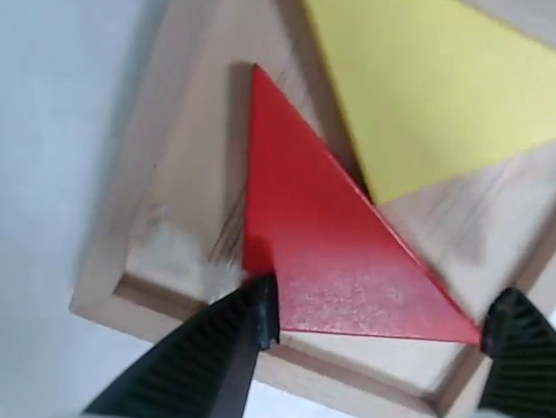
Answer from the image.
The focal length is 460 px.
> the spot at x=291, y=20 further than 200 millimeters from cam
nope
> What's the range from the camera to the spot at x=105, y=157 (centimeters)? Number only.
13.2
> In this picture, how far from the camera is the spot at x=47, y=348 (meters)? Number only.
0.151
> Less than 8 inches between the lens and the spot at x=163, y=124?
yep
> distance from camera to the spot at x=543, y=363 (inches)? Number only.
3.6
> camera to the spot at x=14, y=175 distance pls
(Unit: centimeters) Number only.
13.4
